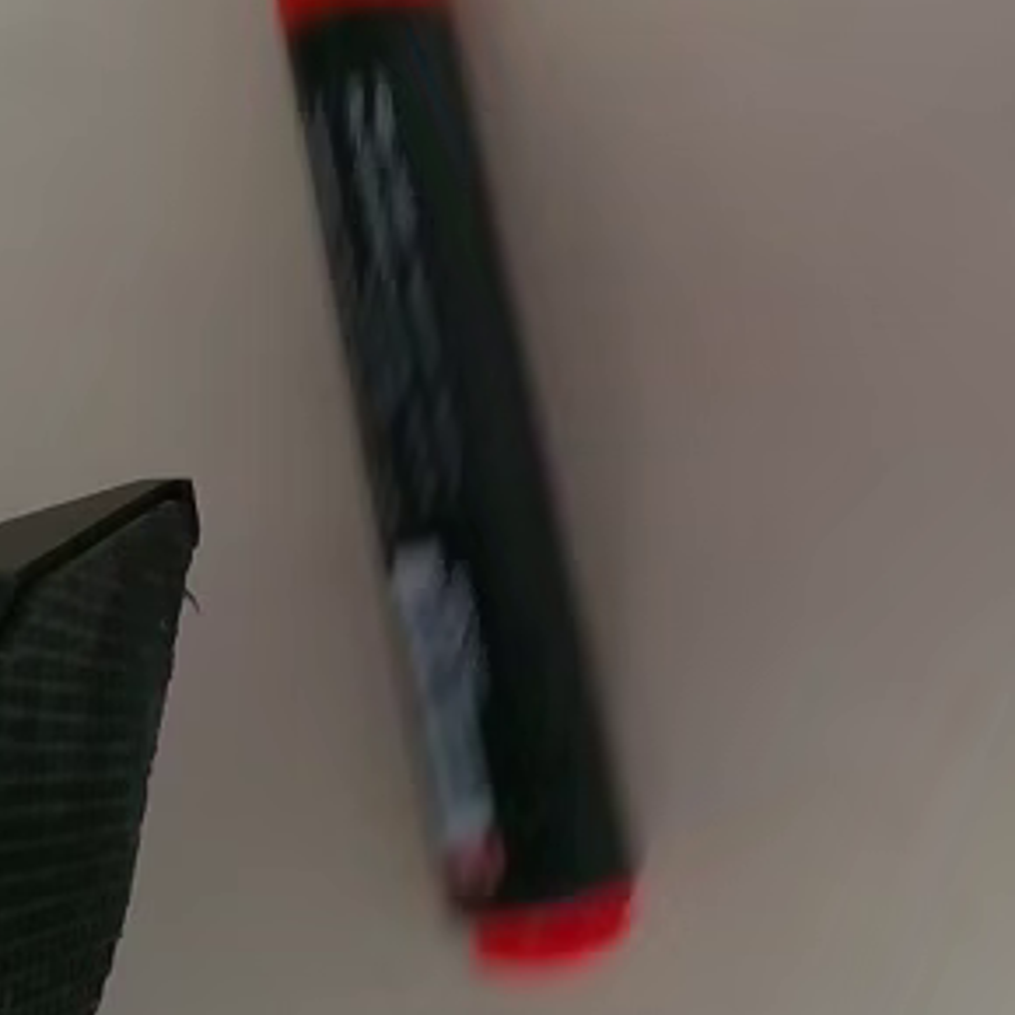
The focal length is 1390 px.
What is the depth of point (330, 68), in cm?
16.1
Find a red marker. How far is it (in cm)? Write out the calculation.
Pixel: (540, 873)
Endpoints: (350, 365), (511, 331)
Apparent size = √((511 − 350)² + (365 − 331)²) = 165 px
Actual size ≈ 1.9 cm
Distance from the camera = focal length × actual size / apparent size = 1390 × 1.9 / 165 = 16.0 cm
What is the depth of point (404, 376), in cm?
15.7
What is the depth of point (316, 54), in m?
0.162
